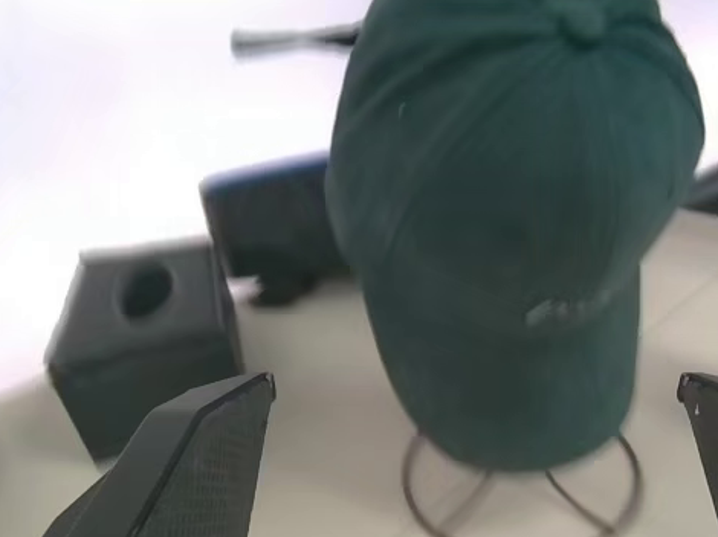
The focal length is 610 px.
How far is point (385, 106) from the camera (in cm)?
22.9
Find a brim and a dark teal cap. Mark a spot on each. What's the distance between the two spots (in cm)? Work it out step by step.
Brim: pixel (533, 395), depth ~ 28.2 cm
Dark teal cap: pixel (517, 144), depth ~ 20.7 cm
Difference in the image plane ~ 9.6 cm
Depth difference = 28.2 - 20.7 = 7.5 cm
Straight-line distance = sqrt(difference in the image plane**2 + depth difference**2) = sqrt(9.6**2 + 7.5**2) = 12.2 cm
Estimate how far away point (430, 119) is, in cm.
21.8
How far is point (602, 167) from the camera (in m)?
0.20
